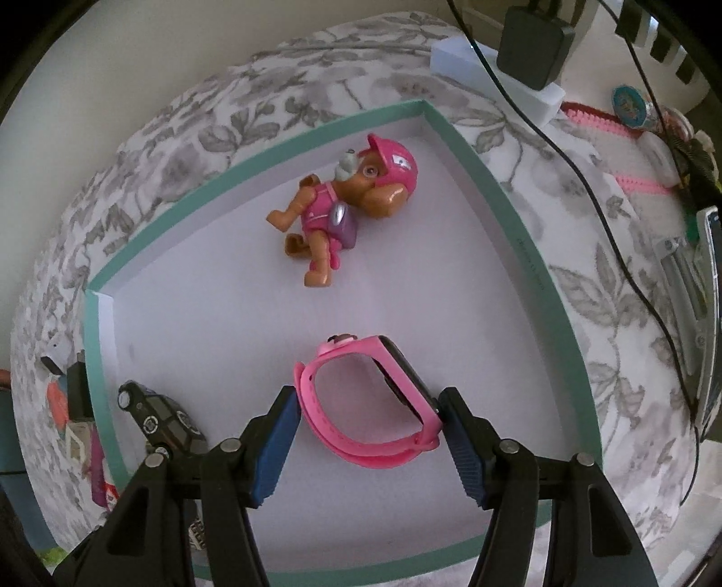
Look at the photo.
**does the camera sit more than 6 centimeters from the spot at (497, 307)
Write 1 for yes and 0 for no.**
1

